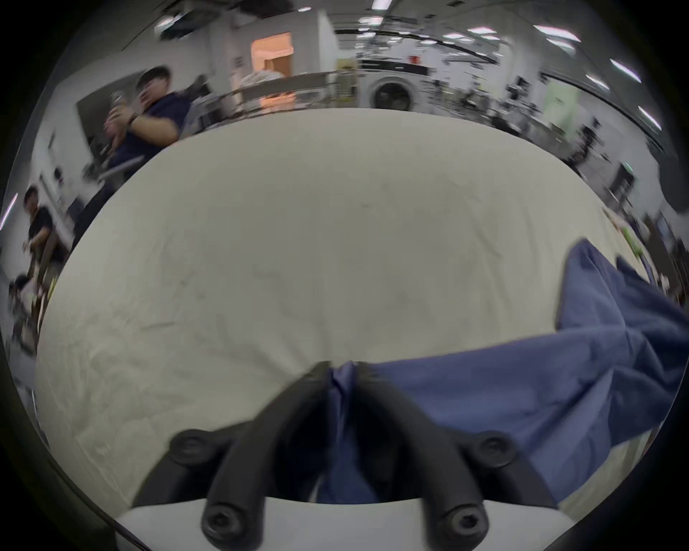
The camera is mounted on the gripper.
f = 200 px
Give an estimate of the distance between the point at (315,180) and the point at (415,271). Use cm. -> 15.8 cm.
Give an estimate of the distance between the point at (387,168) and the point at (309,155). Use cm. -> 12.1 cm.
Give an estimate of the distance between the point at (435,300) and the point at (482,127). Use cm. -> 83.3 cm.
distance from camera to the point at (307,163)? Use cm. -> 25.2 cm.
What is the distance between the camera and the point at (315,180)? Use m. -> 0.222 m.
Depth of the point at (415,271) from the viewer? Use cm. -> 14.8 cm.
